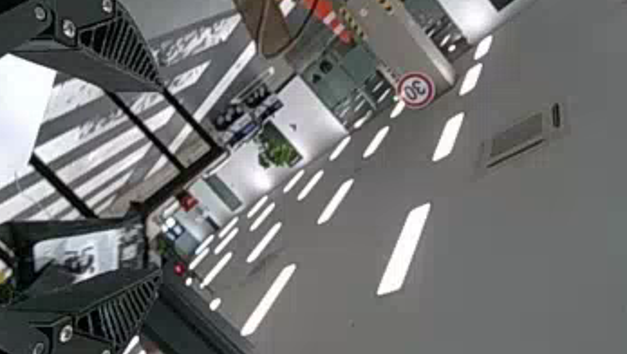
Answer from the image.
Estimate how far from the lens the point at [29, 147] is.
71cm

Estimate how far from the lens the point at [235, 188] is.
1048cm

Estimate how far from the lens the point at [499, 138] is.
427cm

